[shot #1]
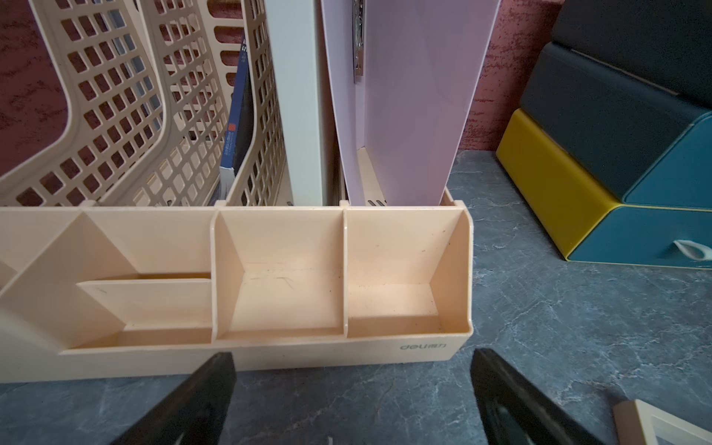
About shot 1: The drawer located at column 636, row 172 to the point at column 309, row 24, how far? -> The direct distance between the drawer located at column 636, row 172 and the point at column 309, row 24 works out to 27.7 centimeters.
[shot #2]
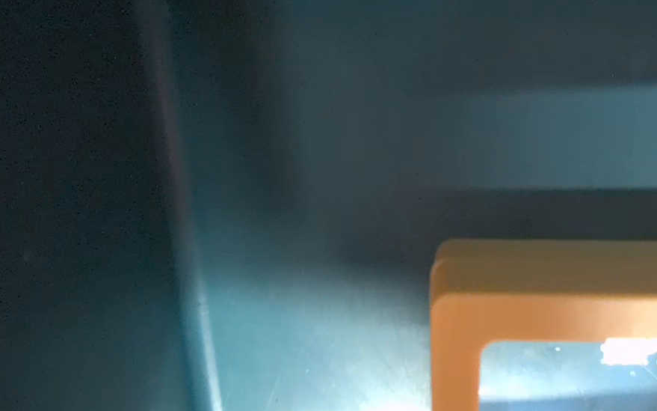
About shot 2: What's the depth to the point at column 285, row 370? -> In camera coordinates, the point at column 285, row 370 has a depth of 13.5 centimeters.
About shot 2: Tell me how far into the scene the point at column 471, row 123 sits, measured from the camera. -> The camera sees the point at column 471, row 123 at a depth of 11.5 centimeters.
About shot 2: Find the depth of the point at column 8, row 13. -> Along the camera's viewing axis, the point at column 8, row 13 is 8.9 centimeters out.
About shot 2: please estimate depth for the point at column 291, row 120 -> Along the camera's viewing axis, the point at column 291, row 120 is 12.4 centimeters out.
